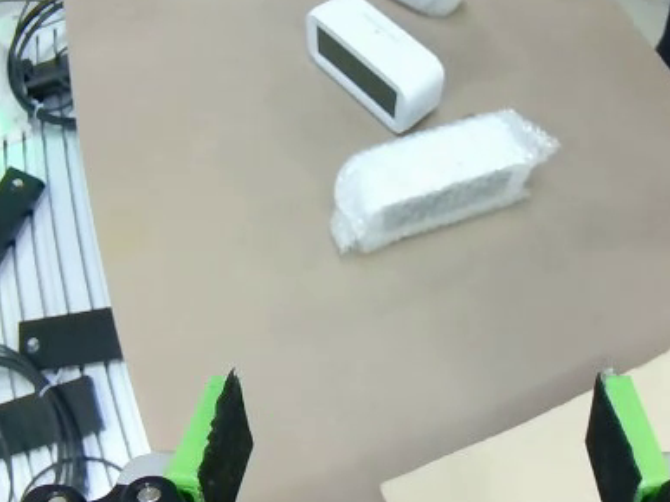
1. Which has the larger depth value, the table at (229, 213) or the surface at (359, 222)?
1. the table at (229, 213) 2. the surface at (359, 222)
1
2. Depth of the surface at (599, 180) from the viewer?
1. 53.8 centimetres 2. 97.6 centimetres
1
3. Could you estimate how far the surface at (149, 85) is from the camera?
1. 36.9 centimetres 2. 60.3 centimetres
2
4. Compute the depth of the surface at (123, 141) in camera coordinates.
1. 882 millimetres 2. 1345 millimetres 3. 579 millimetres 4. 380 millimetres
3
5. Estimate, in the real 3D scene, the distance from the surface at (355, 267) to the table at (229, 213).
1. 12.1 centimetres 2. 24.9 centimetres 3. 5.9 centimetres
1
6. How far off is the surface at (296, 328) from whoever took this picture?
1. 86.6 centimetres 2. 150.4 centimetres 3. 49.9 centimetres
3
